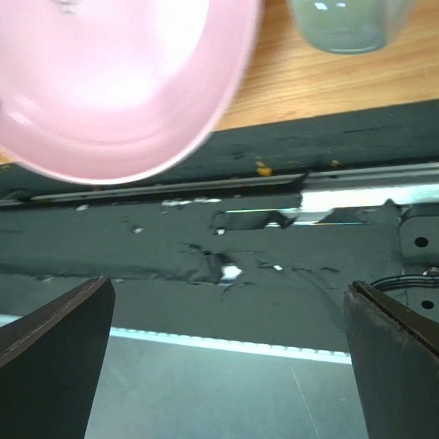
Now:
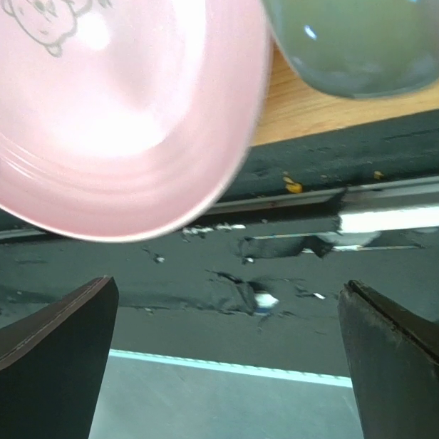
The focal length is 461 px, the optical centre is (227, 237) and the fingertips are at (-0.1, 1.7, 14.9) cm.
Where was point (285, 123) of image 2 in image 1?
[263, 110]
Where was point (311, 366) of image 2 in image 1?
[264, 337]
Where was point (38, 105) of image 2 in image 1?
[43, 58]
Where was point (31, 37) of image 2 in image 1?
out of view
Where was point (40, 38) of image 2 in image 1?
out of view
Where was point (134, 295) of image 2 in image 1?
[108, 266]
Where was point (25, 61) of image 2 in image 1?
[36, 16]
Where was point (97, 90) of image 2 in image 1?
[101, 47]
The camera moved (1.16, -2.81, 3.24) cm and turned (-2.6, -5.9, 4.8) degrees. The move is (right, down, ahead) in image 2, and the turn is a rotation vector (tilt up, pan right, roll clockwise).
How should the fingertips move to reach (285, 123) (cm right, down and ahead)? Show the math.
Same point in image 1: (263, 110)
Lens distortion: small
With the camera's turn undone = (263, 110) rotated by (2.6, 5.9, -4.8) degrees = (300, 81)
Disparity in y = 81 - 123 = -42 px
Pixels from centre = 81 - 237 = -156 px
Depth = (focal length * move down - pixels from centre * move ahead) / disparity = (461 * (-2.81) - (-156) * 3.24) / (-42) = (-1295.41 - (-505.44)) / (-42) = -789.97 / (-42) = 18.8 cm
Right of the camera = (x - centre x) * depth / focal length = (285 - 227) * 18.8 / 461 = 2.4 cm
Down from the camera = (y - centre y) * depth / focal length = (123 - 237) * 18.8 / 461 = -4.6 cm
Offset = (right, down, depth) - fingertips = (2.4, -4.6, 18.8) - (-0.1, 1.7, 14.9) = (2.5, -6.3, 3.9) cm
Is that point where the fingertips would close? no
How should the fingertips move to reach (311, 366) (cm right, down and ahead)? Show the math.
Same point in image 1: (264, 337)
Lens distortion: small
With the camera's turn undone = (264, 337) rotated by (2.6, 5.9, -4.8) degrees = (319, 311)
Disparity in y = 311 - 366 = -55 px
Pixels from centre = 311 - 237 = 74 px
Depth = (focal length * move down - pixels from centre * move ahead) / disparity = (461 * (-2.81) - 74 * 3.24) / (-55) = (-1295.41 - 239.76) / (-55) = -1535.17 / (-55) = 27.9 cm
Right of the camera = (x - centre x) * depth / focal length = (311 - 227) * 27.9 / 461 = 5.1 cm
Down from the camera = (y - centre y) * depth / focal length = (366 - 237) * 27.9 / 461 = 7.8 cm
Offset = (right, down, depth) - fingertips = (5.1, 7.8, 27.9) - (-0.1, 1.7, 14.9) = (5.2, 6.1, 13.0) cm
Is that point where the fingertips would close? no
